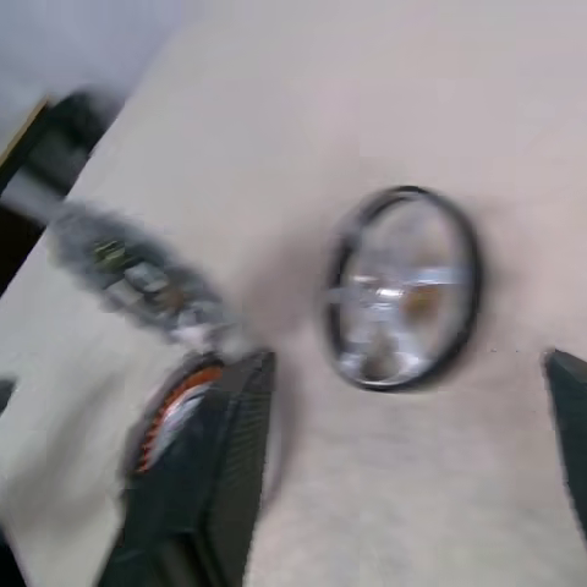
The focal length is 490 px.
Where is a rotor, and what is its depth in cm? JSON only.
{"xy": [399, 287], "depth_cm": 17.8}
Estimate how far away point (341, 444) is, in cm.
18.0
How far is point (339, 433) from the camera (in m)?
0.182
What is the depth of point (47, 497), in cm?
29.3
